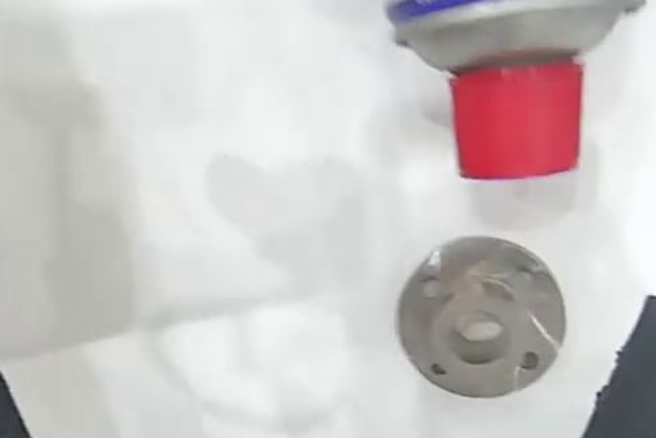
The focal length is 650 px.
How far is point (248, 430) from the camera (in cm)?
28.0
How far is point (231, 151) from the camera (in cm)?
24.5
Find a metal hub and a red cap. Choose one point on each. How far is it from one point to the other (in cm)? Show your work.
Metal hub: pixel (481, 317), depth ~ 22.8 cm
Red cap: pixel (517, 119), depth ~ 16.8 cm
Difference across the image ~ 5.5 cm
Depth difference = 22.8 - 16.8 = 6.0 cm
Total distance = sqrt(difference across the image**2 + depth difference**2) = sqrt(5.5**2 + 6.0**2) = 8.1 cm
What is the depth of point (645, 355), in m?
0.097
